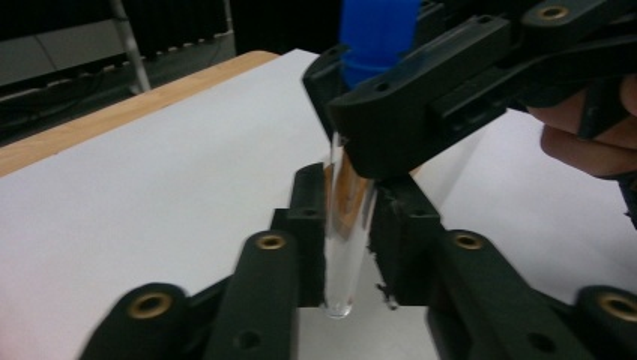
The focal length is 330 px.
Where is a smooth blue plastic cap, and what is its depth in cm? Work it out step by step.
Pixel: (377, 20)
Edge pixels: (346, 44), (410, 44)
Span in pixels = 410 − 346 = 64 px
Physical span ≈ 1.4 cm
Distance from the camera = focal length × physical span / span in pixels = 330 × 1.4 / 64 = 7.2 cm
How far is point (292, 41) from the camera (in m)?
1.230
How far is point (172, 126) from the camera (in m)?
0.380
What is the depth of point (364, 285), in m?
0.230
